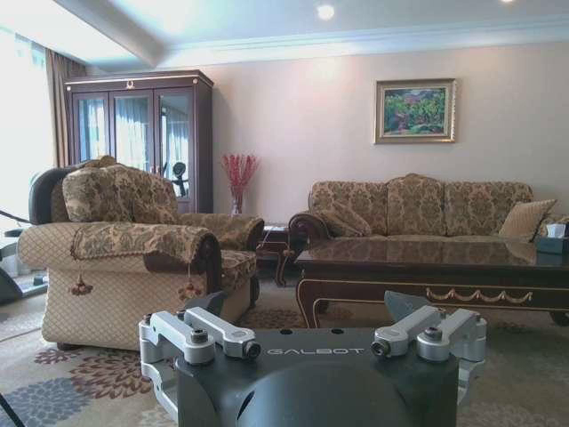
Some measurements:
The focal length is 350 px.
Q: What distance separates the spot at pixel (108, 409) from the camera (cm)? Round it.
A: 130
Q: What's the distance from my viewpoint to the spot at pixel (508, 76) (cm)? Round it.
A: 336
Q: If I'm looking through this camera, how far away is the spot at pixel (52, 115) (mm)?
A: 3655
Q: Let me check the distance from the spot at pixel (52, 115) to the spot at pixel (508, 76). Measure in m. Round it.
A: 4.64
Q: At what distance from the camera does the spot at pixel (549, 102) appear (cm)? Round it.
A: 331
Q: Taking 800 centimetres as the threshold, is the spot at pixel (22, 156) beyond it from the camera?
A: No
